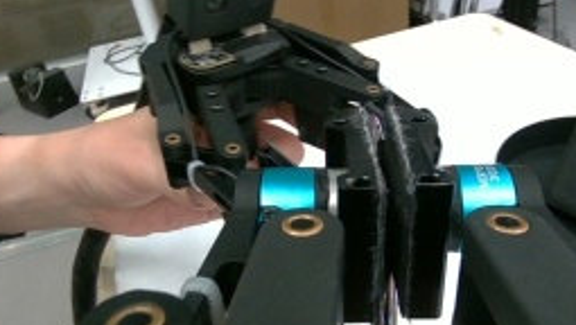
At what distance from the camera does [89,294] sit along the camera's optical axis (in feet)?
1.308

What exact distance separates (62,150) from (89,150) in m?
0.020

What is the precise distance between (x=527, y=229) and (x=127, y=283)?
343 millimetres

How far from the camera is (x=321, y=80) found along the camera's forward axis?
206 millimetres

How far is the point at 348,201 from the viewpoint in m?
0.086

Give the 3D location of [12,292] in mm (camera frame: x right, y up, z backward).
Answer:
(-721, -344, -1357)

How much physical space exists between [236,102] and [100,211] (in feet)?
0.349

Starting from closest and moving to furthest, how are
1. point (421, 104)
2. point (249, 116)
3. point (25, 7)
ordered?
1. point (249, 116)
2. point (421, 104)
3. point (25, 7)

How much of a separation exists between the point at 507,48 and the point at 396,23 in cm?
139.2

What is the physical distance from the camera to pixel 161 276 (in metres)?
0.368

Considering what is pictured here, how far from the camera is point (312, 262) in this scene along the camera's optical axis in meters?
0.067

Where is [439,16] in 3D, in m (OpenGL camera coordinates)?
(0.590, 0.566, -1.869)

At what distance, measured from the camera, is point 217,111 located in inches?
7.59

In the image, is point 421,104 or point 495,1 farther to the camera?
point 495,1

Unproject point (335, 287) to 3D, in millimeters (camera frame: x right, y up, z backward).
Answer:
(6, -16, -62)

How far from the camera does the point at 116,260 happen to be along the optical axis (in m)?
0.393

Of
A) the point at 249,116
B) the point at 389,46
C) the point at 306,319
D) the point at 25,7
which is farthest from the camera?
the point at 25,7

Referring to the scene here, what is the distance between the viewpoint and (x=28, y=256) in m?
1.467

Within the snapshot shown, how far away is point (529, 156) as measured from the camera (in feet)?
1.325

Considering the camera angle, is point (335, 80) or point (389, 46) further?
point (389, 46)

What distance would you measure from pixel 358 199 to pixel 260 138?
0.150m

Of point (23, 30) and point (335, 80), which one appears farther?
point (23, 30)
